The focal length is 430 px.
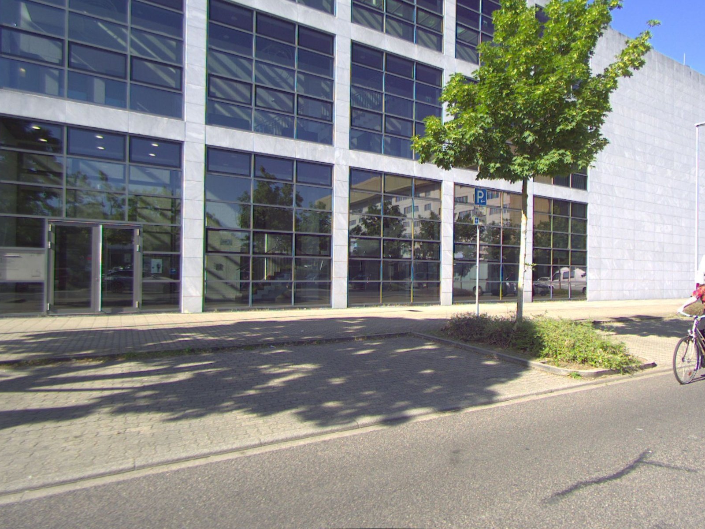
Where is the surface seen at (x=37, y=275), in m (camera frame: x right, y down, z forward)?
(-8.63, 0.30, 12.51)

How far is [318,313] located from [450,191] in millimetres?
9164

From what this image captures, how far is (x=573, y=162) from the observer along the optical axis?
796cm

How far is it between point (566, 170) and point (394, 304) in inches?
365

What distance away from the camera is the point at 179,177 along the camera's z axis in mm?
14177

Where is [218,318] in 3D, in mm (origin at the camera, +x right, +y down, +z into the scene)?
(-3513, 1382, 11713)

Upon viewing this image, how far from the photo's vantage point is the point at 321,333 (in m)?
9.33

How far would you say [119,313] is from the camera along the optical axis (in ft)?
42.0

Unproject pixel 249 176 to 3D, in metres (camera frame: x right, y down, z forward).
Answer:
(-3.49, -2.90, 15.10)

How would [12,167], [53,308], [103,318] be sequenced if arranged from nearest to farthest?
1. [103,318]
2. [53,308]
3. [12,167]

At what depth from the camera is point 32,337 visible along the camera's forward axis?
8583 mm

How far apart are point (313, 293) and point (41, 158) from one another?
511 inches

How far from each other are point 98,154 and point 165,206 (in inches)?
1187

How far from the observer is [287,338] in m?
8.85

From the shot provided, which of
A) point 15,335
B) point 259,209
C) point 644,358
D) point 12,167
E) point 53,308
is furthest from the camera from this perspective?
point 259,209

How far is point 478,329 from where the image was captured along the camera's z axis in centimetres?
928

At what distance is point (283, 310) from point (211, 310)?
7.38ft

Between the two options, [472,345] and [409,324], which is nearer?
[472,345]

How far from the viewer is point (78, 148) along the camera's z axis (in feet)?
42.1

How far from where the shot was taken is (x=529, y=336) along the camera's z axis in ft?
26.2

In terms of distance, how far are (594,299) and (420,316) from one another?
13.7 metres

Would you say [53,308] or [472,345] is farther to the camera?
[53,308]
